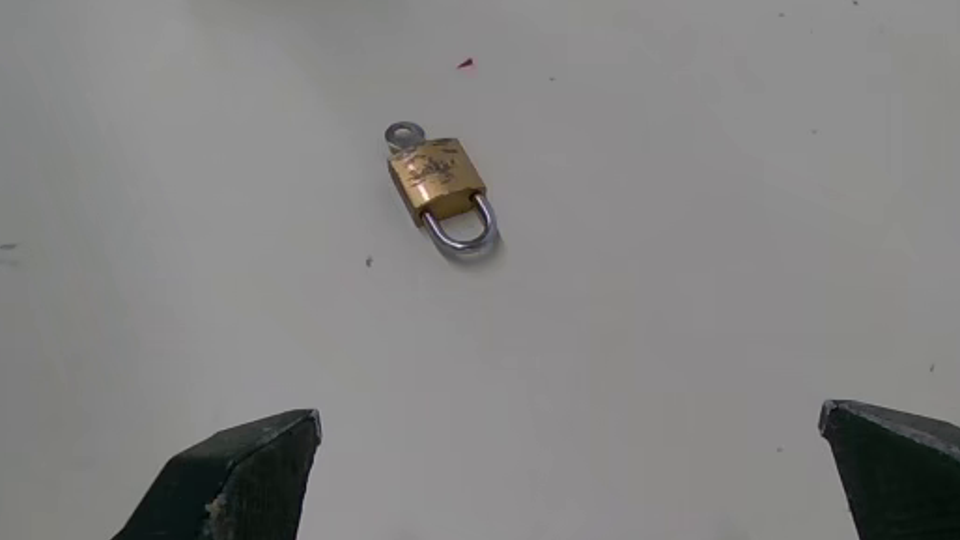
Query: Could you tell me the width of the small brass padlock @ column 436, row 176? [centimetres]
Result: Something like 2.5 centimetres.
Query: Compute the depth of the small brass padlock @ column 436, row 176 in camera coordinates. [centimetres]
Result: I'd say 21.9 centimetres.
